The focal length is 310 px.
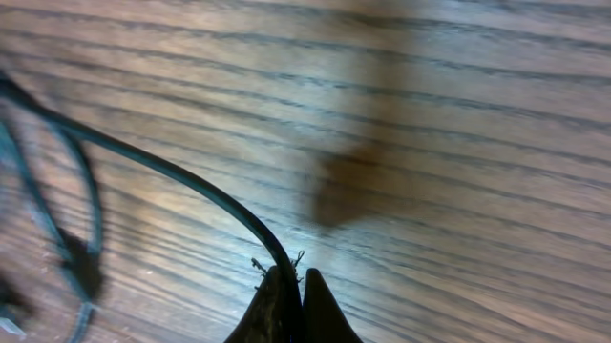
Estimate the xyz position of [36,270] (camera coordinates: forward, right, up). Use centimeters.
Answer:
(15.0, -13.0, -4.9)

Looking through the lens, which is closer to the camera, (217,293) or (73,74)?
(73,74)

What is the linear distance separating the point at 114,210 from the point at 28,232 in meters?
0.053

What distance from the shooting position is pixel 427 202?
0.101 metres

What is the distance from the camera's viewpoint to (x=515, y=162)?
91mm

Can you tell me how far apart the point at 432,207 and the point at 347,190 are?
0.092ft

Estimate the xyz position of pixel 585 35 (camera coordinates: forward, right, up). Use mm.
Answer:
(78, 72, 34)

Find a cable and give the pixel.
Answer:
[154, 162]

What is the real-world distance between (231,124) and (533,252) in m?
0.108

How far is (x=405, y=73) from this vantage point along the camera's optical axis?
0.292 feet

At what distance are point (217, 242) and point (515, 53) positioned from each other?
0.116 metres

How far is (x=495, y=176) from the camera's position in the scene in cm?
9.4

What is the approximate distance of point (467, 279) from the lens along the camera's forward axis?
10.7 centimetres

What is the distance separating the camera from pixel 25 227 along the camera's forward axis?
142 millimetres

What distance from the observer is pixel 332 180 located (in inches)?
4.11

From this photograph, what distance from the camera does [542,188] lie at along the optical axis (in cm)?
9.2

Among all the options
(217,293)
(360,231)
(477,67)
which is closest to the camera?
(477,67)

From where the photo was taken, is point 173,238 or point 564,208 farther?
point 173,238
